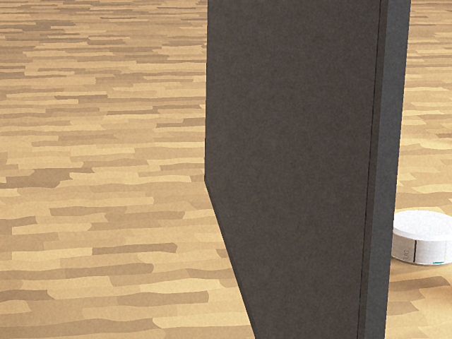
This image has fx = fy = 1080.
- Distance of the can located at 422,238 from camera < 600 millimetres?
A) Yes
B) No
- B
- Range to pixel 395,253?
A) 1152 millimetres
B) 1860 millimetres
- A
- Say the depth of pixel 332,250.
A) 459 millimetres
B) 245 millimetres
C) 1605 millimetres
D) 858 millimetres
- A
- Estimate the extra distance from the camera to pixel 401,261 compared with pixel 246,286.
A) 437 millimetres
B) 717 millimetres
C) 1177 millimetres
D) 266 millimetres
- A
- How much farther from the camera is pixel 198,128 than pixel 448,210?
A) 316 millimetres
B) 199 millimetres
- A
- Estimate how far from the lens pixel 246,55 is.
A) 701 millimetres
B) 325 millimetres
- A
